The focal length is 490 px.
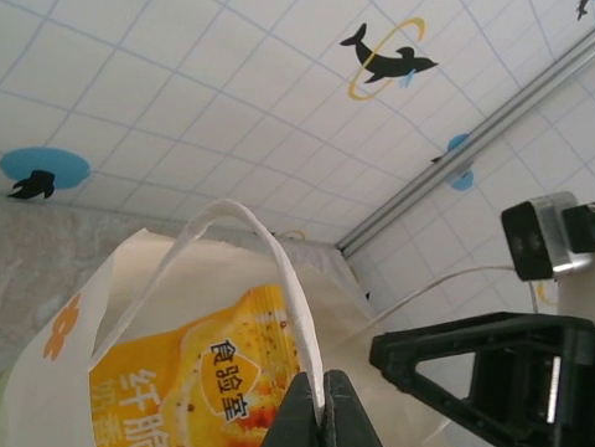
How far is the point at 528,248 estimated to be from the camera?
0.244 m

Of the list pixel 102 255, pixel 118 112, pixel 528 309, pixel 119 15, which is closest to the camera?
pixel 119 15

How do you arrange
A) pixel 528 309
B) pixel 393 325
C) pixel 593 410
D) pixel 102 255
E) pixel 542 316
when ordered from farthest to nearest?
pixel 393 325 → pixel 528 309 → pixel 102 255 → pixel 542 316 → pixel 593 410

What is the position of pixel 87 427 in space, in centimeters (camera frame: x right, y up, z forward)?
(-5.8, -5.7, 13.6)

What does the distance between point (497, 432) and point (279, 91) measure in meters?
0.464

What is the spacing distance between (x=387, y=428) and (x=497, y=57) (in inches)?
24.76

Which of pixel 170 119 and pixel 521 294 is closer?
pixel 170 119

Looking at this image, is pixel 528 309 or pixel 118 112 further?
pixel 528 309

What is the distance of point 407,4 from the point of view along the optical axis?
1.820ft

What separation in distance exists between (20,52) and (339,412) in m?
0.442

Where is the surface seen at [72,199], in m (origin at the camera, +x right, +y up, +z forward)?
(-0.262, 0.028, 0.572)

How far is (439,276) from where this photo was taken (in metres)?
0.913

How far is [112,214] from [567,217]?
1.648 ft

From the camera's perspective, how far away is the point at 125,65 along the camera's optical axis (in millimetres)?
461

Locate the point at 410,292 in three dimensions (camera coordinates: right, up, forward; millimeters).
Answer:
(222, -135, 943)

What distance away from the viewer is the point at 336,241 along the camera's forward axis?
102.0 cm

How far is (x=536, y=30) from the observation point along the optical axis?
2.324 ft

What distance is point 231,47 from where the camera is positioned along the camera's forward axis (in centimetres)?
49.8

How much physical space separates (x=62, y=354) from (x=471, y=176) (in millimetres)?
851

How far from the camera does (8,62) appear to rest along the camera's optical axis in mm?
410

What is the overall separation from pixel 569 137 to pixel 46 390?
0.869 meters

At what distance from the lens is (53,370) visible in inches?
6.20

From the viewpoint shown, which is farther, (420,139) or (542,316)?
(420,139)
